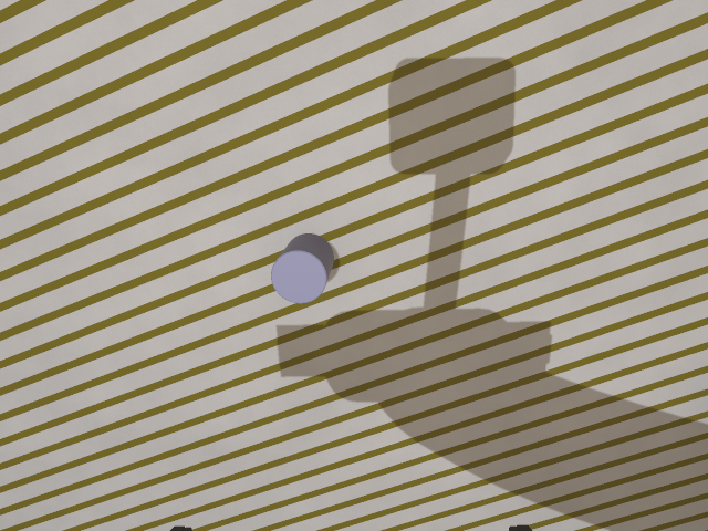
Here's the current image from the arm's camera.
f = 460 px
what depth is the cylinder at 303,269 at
approximately 0.219 m
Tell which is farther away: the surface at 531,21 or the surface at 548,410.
the surface at 548,410
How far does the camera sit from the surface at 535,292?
approximately 0.254 m
